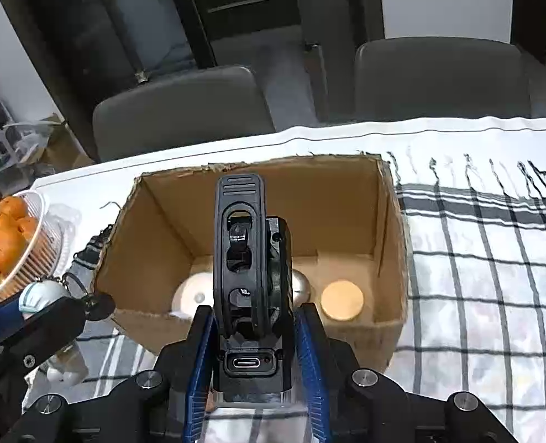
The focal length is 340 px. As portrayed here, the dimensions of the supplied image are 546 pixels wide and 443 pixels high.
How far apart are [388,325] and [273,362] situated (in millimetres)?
106

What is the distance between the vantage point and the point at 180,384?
2.88 inches

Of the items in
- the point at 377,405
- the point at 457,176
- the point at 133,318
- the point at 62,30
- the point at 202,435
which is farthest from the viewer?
the point at 62,30

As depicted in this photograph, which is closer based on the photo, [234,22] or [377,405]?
[377,405]

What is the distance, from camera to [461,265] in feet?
1.138

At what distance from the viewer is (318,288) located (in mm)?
355

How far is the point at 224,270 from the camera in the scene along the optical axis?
9.7 cm

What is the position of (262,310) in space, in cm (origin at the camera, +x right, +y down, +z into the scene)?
(-0.3, 2.6, 9.6)

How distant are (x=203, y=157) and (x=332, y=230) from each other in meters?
0.315

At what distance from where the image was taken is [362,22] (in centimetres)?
116.3

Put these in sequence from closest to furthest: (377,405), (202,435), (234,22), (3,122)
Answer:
(377,405) < (202,435) < (3,122) < (234,22)

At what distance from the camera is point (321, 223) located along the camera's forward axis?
1.117 ft

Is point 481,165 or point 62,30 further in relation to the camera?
point 62,30

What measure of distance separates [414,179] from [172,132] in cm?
43.8

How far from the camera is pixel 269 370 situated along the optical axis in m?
0.099

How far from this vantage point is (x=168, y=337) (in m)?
0.247

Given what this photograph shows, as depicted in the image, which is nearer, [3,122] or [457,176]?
[457,176]

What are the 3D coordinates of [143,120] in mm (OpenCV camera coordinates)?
(-250, -198, 609)

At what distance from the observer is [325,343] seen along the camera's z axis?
0.089 meters

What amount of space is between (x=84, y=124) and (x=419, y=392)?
6.060 feet

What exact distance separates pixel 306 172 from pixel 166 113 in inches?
16.49

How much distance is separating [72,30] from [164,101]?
1.172 metres

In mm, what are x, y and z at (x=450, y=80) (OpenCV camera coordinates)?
(326, -257, 522)
